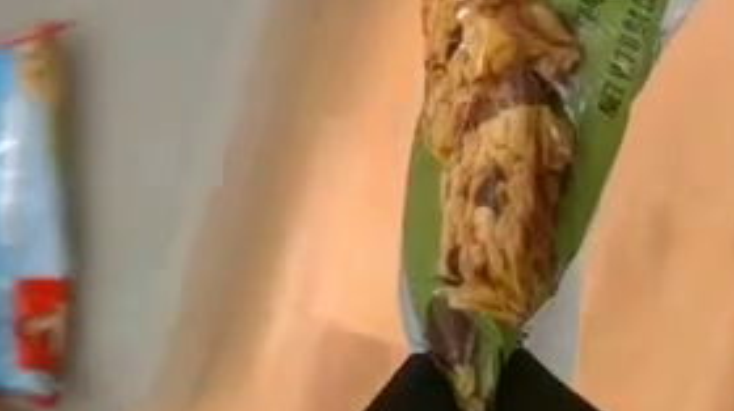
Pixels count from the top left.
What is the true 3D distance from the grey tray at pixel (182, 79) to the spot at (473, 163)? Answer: 20.8 cm.
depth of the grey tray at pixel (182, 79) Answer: 28.3 cm.
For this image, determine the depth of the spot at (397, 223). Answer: 26.8 cm.
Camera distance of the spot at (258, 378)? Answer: 27.0 cm.
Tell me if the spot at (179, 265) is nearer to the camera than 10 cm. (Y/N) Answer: N.
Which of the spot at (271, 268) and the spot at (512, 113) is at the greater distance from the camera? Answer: The spot at (271, 268).
